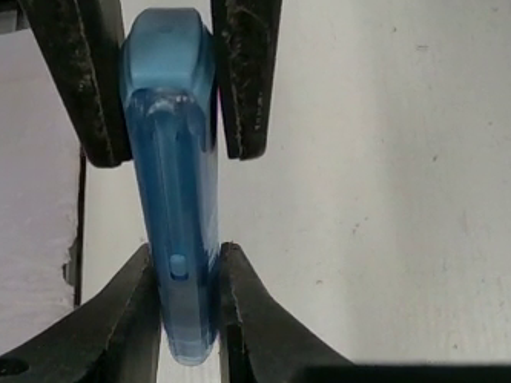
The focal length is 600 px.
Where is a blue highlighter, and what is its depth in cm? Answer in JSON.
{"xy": [168, 57], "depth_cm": 8.7}
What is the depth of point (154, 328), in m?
0.11
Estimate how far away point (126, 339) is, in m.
0.09
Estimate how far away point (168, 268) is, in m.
0.11
